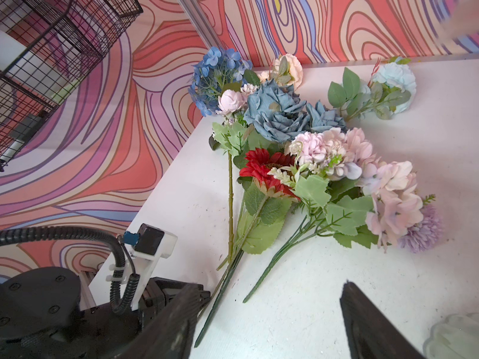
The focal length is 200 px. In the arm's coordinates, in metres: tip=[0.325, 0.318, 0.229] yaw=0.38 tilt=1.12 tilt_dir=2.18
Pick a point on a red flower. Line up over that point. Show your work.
Red flower: pixel (260, 165)
Going straight down, the gripper lands at: (339, 313)
Gap right in the image ≈ -0.046 m
Gap up in the image ≈ 0.142 m
Image right, in the arm's axes = (cos(yaw), sin(yaw)) = (cos(0.38), sin(0.38)) = (0.929, 0.371)
Image up, in the arm's axes = (-sin(yaw), cos(yaw)) = (-0.371, 0.929)
Move = gap right × image right + gap up × image up = -0.046 × (0.929, 0.371) + 0.142 × (-0.371, 0.929) = (-0.095, 0.115) m
Goal = tip + move = (0.325, 0.318) + (-0.095, 0.115) = (0.230, 0.433) m
Length of the move = √((-0.095)² + 0.115²) = 0.149 m
Already lined up (within 0.02 m)? 0.149 ≥ 0.02, so no
